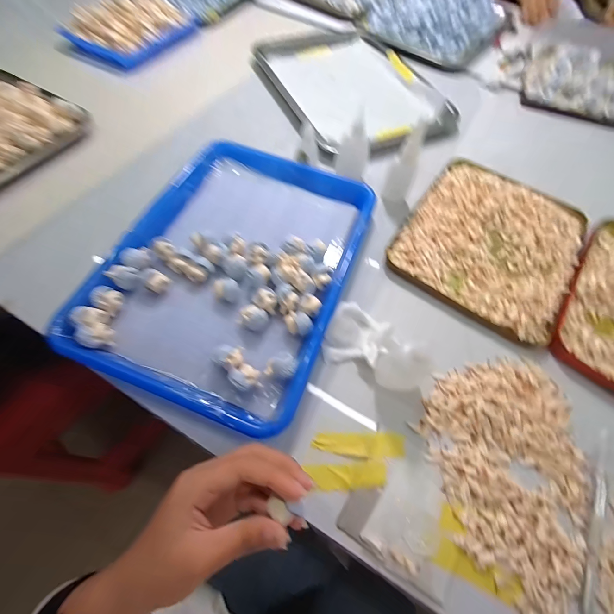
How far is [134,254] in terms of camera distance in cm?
31.8

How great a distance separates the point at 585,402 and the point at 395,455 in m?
0.206

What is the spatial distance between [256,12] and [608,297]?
33.22 inches

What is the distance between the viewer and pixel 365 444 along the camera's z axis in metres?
0.261

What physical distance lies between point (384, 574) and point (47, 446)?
2.413ft

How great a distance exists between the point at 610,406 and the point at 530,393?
0.283 ft

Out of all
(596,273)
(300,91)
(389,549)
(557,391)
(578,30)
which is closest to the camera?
(389,549)

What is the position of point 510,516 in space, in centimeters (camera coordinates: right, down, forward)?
(16.8, 17.4, 23.9)

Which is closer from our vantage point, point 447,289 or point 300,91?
point 447,289

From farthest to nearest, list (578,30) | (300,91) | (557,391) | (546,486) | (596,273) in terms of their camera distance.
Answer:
(578,30)
(300,91)
(596,273)
(557,391)
(546,486)

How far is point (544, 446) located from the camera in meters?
0.262

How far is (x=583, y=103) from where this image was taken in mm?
513

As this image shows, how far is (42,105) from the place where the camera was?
1.380 ft

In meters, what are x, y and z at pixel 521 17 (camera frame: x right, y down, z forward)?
(0.491, -0.663, 0.661)

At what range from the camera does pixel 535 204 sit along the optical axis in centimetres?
39.6

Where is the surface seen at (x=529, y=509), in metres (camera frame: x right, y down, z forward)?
(0.186, 0.169, 0.241)

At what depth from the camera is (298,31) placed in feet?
2.004

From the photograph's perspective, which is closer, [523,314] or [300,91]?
[523,314]

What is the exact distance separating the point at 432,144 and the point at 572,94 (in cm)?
29.5

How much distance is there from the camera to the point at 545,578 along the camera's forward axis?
0.223 metres

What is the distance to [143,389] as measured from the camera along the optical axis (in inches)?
10.68

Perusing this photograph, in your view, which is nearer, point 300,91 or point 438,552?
point 438,552

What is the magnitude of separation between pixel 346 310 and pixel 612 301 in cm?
31.5
